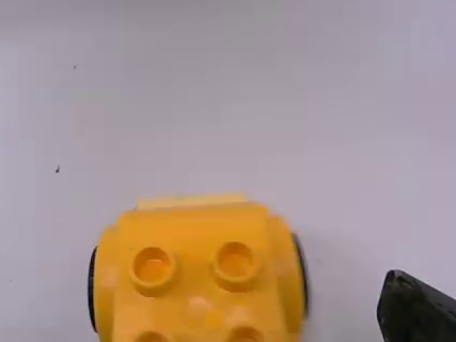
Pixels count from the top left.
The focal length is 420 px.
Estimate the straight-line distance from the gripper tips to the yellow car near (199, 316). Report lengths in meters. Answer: Close to 0.016 meters.
